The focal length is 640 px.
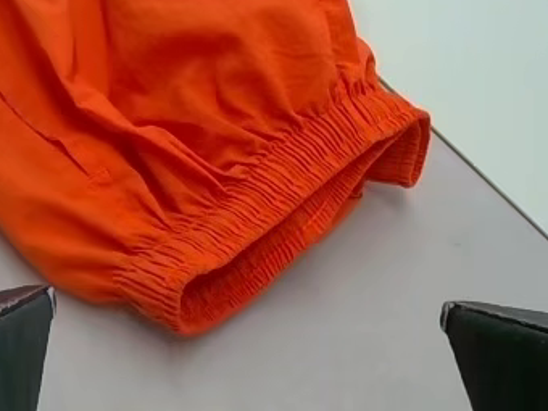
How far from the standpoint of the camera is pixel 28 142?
24.4 centimetres

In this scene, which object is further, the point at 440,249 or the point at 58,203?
the point at 440,249

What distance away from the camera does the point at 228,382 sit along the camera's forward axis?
236mm

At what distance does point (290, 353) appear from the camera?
10.05 inches

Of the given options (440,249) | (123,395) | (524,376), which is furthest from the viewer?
(440,249)

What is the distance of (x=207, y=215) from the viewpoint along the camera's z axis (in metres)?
0.23

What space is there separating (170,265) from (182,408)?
0.173 ft

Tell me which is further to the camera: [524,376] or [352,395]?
[352,395]

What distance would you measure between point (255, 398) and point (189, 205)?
0.08m

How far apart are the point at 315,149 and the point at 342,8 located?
0.08 m

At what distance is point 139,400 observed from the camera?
0.711 feet

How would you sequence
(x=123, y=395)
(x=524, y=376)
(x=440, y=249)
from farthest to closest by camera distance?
(x=440, y=249) → (x=123, y=395) → (x=524, y=376)

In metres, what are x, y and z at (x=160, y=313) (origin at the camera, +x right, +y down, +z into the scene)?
(-0.039, 0.037, 0.215)

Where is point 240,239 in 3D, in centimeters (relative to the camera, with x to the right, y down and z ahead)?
(-1.2, 1.2, 22.7)

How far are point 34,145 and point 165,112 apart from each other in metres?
0.05

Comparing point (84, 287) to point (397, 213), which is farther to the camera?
point (397, 213)

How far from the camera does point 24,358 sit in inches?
3.22

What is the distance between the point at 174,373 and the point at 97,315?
36mm

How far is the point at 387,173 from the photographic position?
0.979ft

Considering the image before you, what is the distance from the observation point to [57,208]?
0.22m

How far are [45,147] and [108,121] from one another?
2.7cm

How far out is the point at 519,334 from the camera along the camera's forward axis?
0.08 m

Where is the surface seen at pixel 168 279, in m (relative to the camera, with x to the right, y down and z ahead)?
(-0.036, 0.025, 0.213)
